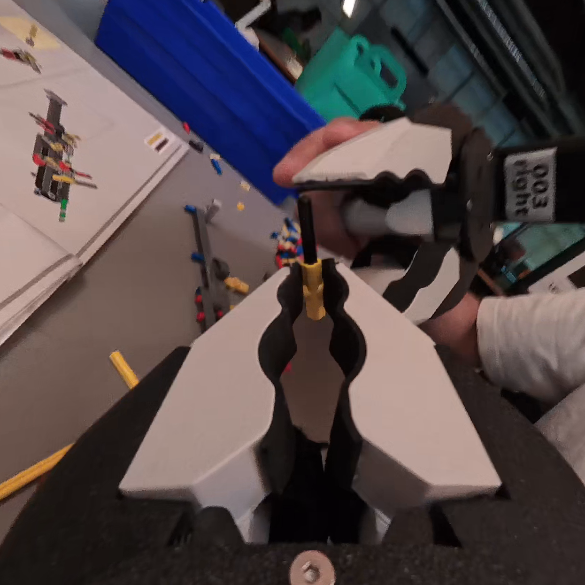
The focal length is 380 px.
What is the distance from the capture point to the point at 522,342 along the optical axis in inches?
16.87

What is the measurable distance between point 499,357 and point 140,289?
1.350ft

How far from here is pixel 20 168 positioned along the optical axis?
23.6 centimetres

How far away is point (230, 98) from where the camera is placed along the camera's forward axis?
0.455 m

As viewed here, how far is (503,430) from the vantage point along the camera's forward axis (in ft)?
0.231

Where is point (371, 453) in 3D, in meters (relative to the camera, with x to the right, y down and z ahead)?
(0.015, 0.030, 0.067)

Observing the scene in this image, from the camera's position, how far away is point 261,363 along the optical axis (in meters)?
0.091

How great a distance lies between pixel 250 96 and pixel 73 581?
0.476 meters

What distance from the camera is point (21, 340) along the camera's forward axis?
6.76 inches

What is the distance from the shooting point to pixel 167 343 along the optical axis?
0.227 m

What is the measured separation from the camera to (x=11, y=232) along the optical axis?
19.0 cm

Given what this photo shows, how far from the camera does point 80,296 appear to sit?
8.21 inches

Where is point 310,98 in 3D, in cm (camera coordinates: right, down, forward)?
(6.9, -64.7, 130.7)

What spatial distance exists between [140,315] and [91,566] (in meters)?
0.185

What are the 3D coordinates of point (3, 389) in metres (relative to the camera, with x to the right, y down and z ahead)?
(-0.112, 0.038, 0.154)
